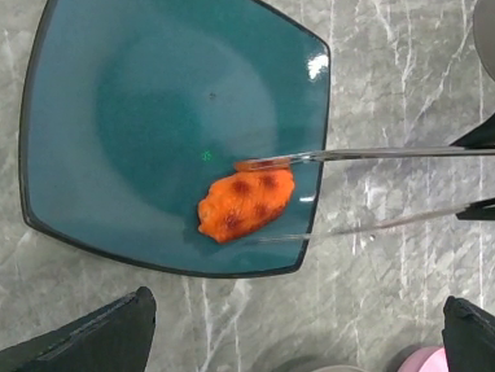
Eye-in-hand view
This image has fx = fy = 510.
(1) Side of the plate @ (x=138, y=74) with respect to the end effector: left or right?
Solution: left
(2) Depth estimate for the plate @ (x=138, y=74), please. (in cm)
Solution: 29.4 cm
